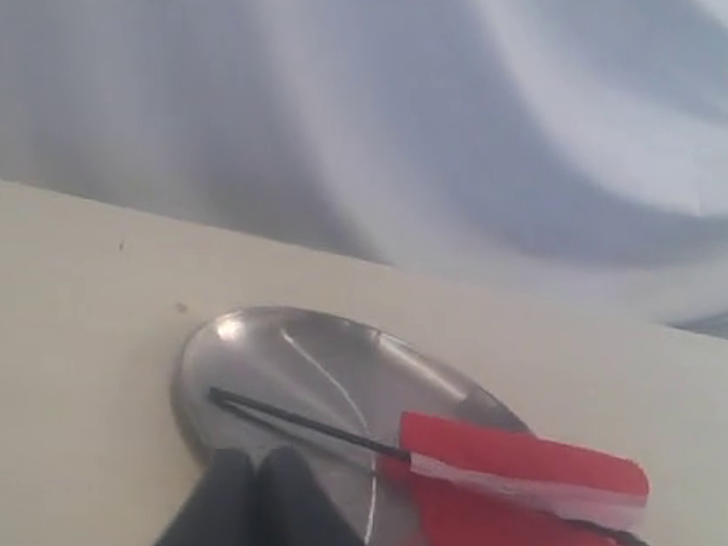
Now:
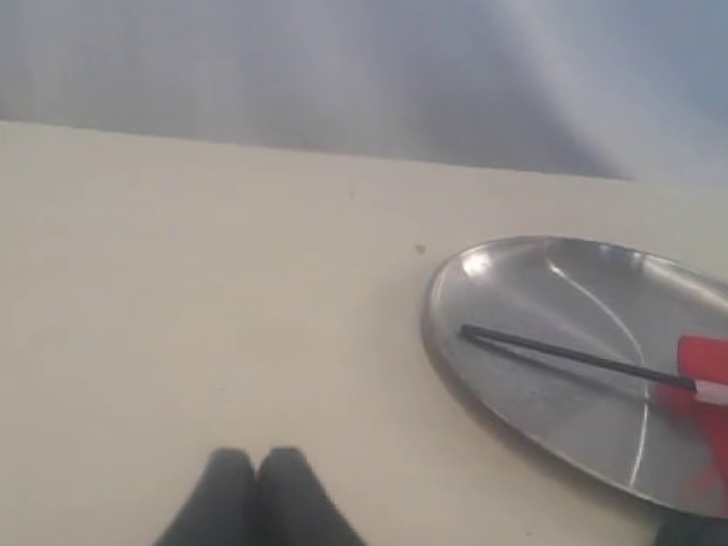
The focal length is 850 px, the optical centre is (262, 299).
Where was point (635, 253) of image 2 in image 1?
[372, 331]
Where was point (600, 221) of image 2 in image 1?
[347, 297]
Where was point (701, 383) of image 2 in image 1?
[416, 456]
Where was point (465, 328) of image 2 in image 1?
[213, 391]
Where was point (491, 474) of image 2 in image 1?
hidden
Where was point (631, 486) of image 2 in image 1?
out of view
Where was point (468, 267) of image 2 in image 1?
[223, 332]
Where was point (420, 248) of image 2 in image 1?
[181, 307]
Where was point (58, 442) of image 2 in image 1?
out of view
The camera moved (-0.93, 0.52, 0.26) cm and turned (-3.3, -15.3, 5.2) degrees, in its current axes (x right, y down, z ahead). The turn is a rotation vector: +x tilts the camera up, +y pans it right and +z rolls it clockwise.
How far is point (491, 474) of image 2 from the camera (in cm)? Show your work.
Same point in image 1: hidden, so can't triangulate
Depth ~ 41.2 cm
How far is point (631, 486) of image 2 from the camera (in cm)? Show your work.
Same point in image 1: out of view, so can't triangulate
Depth ~ 41.3 cm
